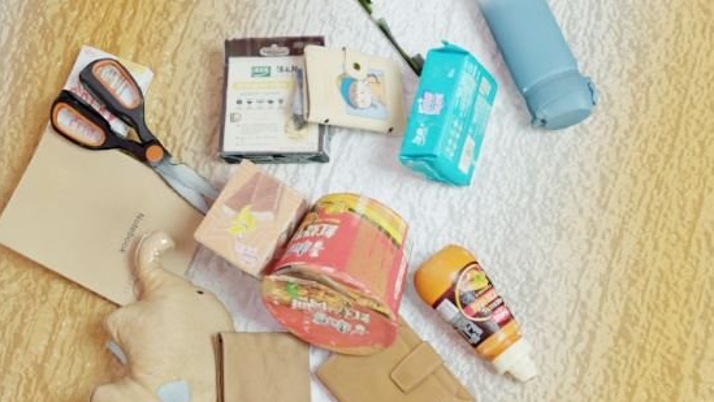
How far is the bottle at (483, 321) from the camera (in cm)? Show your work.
Edges: (432, 256), (529, 381)
Real size: about 15.3 cm
Apparent size = sqrt((529 - 432)^2 + (381 - 256)^2) = 158 px
Focal length: about 1190 px
Distance from the camera = focal length * real size / apparent size = 1190 * 15.3 / 158 = 115.2 cm
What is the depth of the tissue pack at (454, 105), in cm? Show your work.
Edges: (467, 50), (430, 180)
Real size: about 13.3 cm
Apparent size = sqrt((467 - 430)^2 + (180 - 50)^2) = 135 px
Distance from the camera = focal length * real size / apparent size = 1190 * 13.3 / 135 = 117.2 cm
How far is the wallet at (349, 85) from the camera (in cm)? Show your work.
Edges: (303, 95), (404, 94)
Real size: about 10.3 cm
Apparent size = sqrt((404 - 303)^2 + (95 - 94)^2) = 101 px
Distance from the camera = focal length * real size / apparent size = 1190 * 10.3 / 101 = 121.4 cm
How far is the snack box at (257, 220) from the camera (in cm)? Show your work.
Edges: (278, 178), (224, 259)
Real size: about 9.8 cm
Apparent size = sqrt((278 - 224)^2 + (259 - 178)^2) = 97 px
Distance from the camera = focal length * real size / apparent size = 1190 * 9.8 / 97 = 120.2 cm
